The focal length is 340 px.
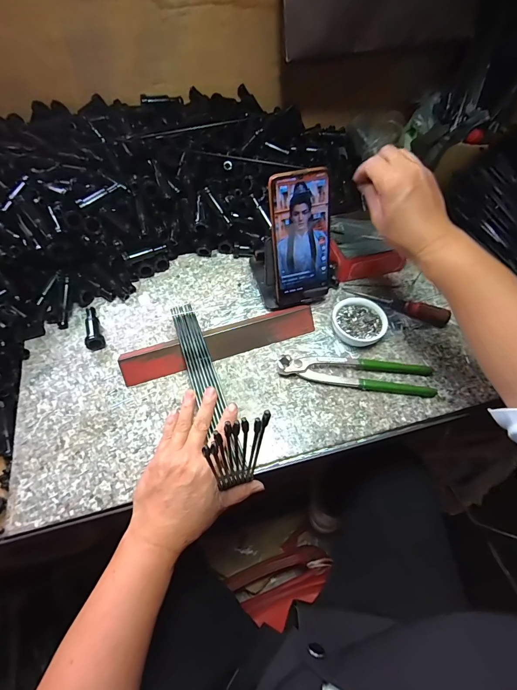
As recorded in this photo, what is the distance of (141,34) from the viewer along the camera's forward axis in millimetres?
510

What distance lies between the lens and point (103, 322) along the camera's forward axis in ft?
1.560

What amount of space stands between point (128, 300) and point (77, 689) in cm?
41.1

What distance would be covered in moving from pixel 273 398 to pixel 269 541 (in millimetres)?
753

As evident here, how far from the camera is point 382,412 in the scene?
417 mm

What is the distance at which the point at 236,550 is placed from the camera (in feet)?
3.179

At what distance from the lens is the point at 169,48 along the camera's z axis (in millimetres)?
534

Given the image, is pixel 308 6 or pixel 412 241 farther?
pixel 308 6

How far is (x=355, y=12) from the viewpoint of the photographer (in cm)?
48.2

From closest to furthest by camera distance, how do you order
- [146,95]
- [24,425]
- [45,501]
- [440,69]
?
[45,501], [24,425], [146,95], [440,69]

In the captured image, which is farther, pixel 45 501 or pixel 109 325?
pixel 109 325

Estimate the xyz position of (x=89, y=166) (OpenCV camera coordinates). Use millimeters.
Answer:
(-254, -267, 503)

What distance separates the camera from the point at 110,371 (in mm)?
434

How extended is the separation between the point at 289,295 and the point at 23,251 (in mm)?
366

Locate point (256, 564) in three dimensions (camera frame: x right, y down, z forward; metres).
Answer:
(-0.007, 0.608, 0.928)

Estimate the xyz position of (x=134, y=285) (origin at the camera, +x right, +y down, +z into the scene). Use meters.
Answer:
(-0.189, -0.091, 0.512)

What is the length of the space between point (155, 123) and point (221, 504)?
23.45 inches

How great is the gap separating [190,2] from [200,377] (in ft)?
1.835

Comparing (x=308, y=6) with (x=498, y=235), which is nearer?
(x=308, y=6)

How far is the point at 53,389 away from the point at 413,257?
1.489 feet

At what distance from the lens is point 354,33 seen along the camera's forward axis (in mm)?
500

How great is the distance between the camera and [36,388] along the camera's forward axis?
42.0 cm

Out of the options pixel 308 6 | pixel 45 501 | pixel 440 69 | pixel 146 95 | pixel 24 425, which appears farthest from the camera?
pixel 440 69
